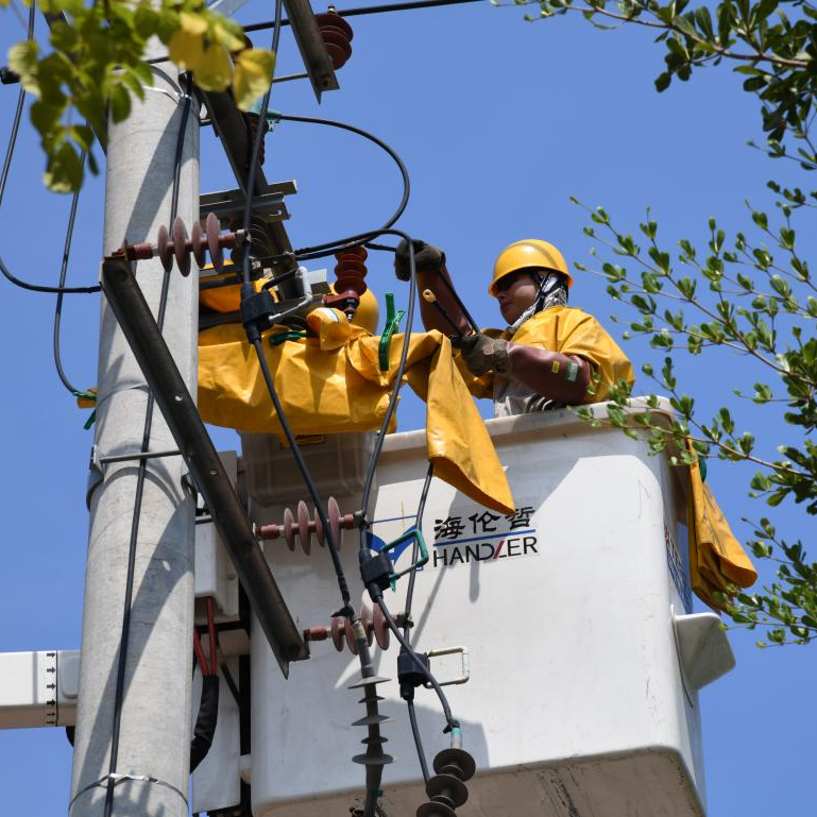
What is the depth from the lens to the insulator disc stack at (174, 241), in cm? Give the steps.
Edge pixels: (113, 253), (233, 240)
Real span across the view ≈ 35.0 cm
Span in the image = sqrt((233 - 113)^2 + (253 - 240)^2) = 121 px
Focal length ≈ 3280 px
Depth = focal length * real span / span in the image = 3280 * 35.0 / 121 = 948.8 cm
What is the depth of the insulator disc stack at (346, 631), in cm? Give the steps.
Edge pixels: (303, 633), (388, 624)
Real span across the view ≈ 27.1 cm
Span in the image = sqrt((388 - 303)^2 + (633 - 624)^2) = 85 px
Depth = focal length * real span / span in the image = 3280 * 27.1 / 85 = 1045.7 cm
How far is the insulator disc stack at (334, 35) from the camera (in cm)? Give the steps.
Edge pixels: (328, 8), (347, 62)
Real span across the view ≈ 21.9 cm
Span in the image = sqrt((347 - 328)^2 + (62 - 8)^2) = 57 px
Depth = focal length * real span / span in the image = 3280 * 21.9 / 57 = 1260.2 cm
